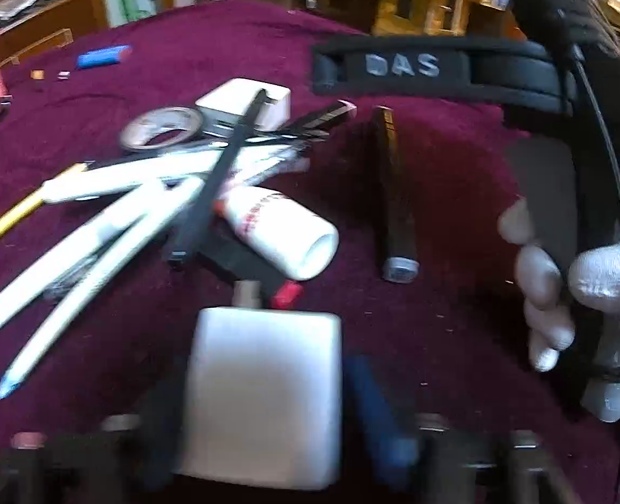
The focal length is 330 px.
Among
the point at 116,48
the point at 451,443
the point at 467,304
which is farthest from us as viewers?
the point at 116,48

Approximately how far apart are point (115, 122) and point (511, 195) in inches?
12.21

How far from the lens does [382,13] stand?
1.795 m

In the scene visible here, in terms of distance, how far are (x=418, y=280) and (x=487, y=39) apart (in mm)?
110

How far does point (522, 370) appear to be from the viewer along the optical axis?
125 millimetres

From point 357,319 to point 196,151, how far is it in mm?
113

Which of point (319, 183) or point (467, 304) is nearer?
point (467, 304)

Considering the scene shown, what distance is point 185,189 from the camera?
0.142 metres

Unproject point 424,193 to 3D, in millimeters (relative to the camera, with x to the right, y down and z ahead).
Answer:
(70, -35, 190)

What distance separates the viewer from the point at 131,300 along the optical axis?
5.25 inches

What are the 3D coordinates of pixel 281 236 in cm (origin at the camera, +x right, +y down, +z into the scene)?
(-1.1, -0.6, 13.1)

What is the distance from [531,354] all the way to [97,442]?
16.8cm

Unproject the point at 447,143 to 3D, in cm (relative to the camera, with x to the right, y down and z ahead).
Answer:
(10.7, -8.3, 22.9)

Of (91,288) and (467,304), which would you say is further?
(467,304)

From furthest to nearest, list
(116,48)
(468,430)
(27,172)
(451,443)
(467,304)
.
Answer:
(116,48) > (27,172) > (467,304) > (468,430) > (451,443)

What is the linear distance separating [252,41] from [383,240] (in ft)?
1.096

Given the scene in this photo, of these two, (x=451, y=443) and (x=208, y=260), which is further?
(x=208, y=260)

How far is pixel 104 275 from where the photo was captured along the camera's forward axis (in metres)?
0.116

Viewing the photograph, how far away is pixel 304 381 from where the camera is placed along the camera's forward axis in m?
0.095

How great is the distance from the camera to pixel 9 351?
0.350ft

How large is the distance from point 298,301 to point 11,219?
0.634 feet

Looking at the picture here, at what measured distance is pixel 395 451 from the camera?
2.60 inches

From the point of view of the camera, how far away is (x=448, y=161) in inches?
8.43
